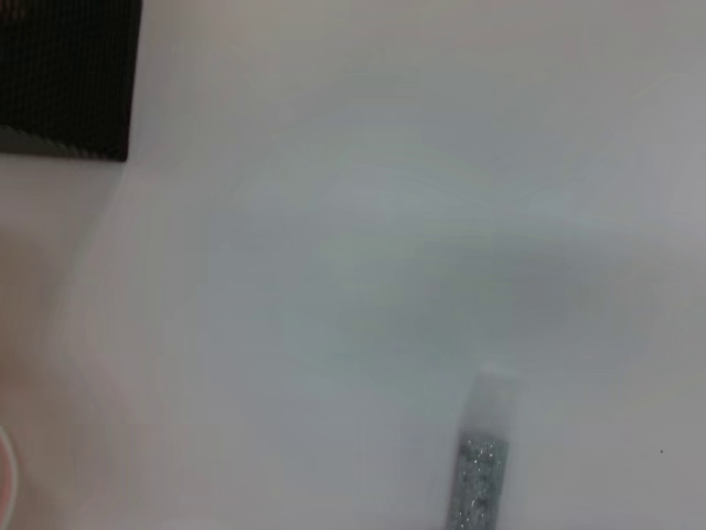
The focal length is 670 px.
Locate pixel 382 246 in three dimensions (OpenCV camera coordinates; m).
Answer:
(0.011, -0.007, 0.208)

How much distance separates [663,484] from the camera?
0.191 m

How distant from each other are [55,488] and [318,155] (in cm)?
14.2

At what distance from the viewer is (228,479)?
21.7 cm

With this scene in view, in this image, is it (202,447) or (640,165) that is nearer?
(640,165)

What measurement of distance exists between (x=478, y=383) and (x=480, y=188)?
5.9cm

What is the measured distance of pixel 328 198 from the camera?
8.35 inches

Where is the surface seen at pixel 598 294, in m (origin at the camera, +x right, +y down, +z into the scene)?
(0.073, 0.008, 0.196)

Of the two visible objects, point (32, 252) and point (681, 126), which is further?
point (32, 252)

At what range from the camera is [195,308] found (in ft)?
0.722

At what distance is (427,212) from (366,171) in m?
0.023

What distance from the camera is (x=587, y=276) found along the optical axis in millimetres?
197

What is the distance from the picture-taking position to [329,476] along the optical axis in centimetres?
21.0

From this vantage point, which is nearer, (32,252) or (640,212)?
(640,212)

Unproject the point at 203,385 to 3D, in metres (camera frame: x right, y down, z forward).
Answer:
(-0.046, 0.038, 0.219)

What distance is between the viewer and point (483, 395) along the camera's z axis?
0.202 m

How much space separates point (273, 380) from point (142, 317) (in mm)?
49

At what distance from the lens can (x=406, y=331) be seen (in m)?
0.206

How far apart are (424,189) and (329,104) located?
0.041 meters

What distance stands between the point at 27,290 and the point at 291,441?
0.105 meters

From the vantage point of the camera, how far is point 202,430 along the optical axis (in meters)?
0.219
